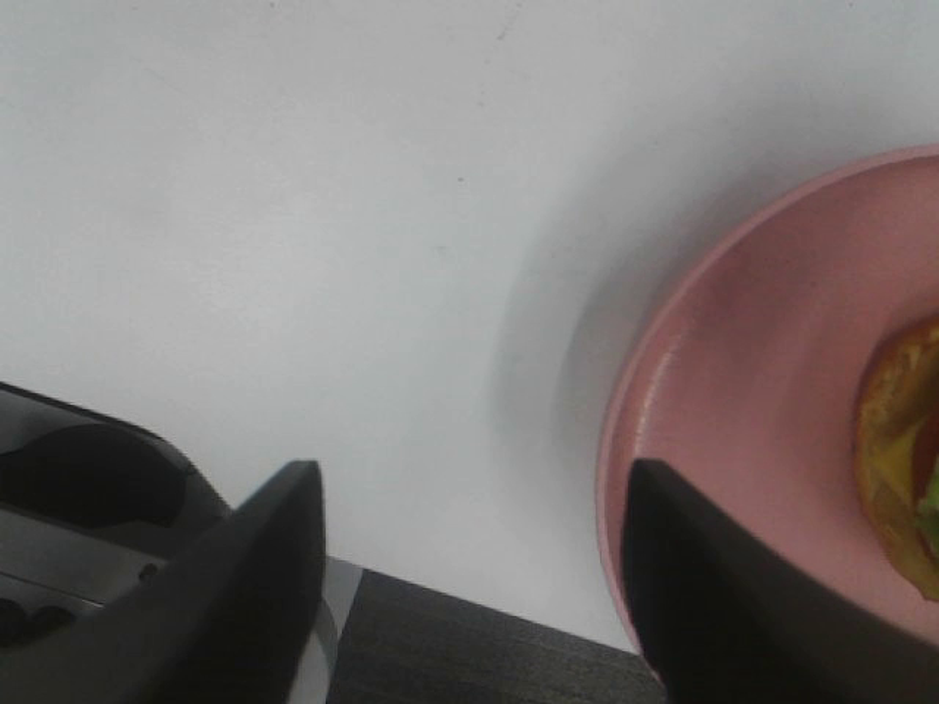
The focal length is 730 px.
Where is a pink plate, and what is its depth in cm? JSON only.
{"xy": [734, 368], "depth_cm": 25.3}
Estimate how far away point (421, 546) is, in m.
0.27
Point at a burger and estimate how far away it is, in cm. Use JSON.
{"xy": [898, 456], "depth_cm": 24.8}
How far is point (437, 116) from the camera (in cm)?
24.8
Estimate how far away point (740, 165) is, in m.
0.25
